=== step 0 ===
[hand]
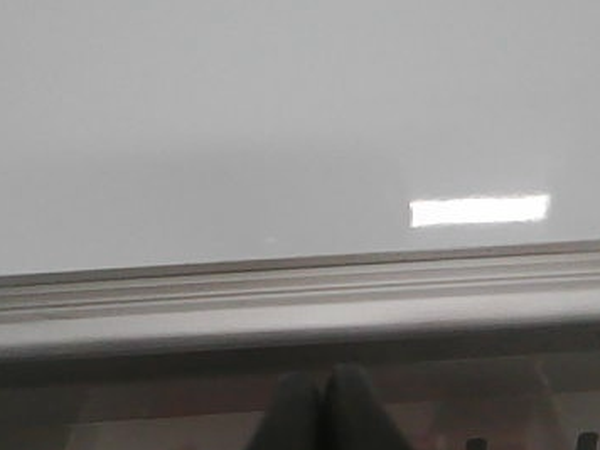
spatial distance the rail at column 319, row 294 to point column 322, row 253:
1.0 cm
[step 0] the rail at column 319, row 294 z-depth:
19.4 cm
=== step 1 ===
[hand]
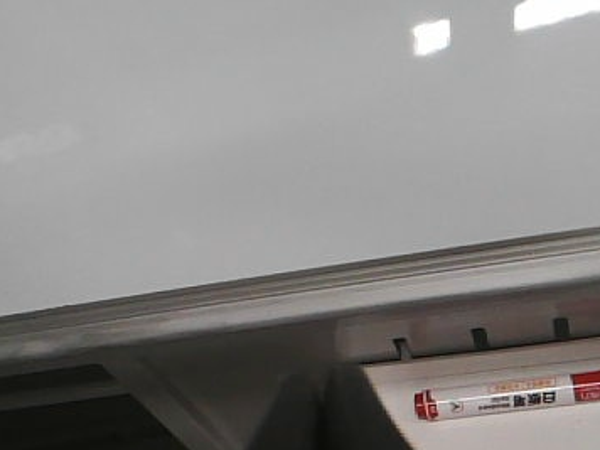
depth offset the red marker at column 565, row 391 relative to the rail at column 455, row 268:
12.5 cm
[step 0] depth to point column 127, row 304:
19.8 cm
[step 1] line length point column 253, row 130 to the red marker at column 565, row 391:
22.9 cm
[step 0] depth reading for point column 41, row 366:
20.4 cm
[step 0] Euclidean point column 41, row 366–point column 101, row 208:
4.2 cm
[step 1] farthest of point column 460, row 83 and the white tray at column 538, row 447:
The white tray at column 538, row 447
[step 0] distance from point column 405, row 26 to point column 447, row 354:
8.0 cm
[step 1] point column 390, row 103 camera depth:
28.4 cm
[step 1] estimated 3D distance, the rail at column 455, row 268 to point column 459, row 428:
16.7 cm
